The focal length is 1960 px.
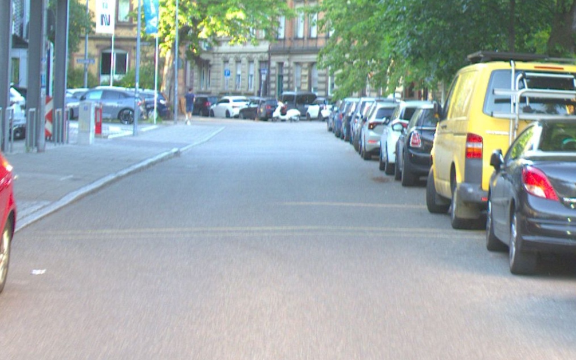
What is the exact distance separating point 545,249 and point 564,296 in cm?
152

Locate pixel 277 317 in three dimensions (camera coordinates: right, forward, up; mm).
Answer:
(-66, 13217, -921)

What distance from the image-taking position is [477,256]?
18.6m

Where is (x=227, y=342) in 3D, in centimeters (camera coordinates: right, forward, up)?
(-36, 1181, -97)

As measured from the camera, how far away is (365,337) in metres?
12.2

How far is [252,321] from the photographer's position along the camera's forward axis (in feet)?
42.4

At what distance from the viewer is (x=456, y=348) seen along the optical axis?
11.9 meters

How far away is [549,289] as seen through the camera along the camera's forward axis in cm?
1584

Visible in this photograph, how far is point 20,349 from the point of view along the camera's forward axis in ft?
37.3

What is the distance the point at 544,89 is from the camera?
21680mm

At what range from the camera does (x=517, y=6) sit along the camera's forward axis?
160 feet

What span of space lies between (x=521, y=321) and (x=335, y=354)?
265 cm

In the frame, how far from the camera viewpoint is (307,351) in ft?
37.7

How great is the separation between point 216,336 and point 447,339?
1457 millimetres

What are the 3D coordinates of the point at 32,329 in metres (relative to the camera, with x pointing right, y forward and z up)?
(-1.62, 12.47, -0.94)

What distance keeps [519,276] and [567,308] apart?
241 cm
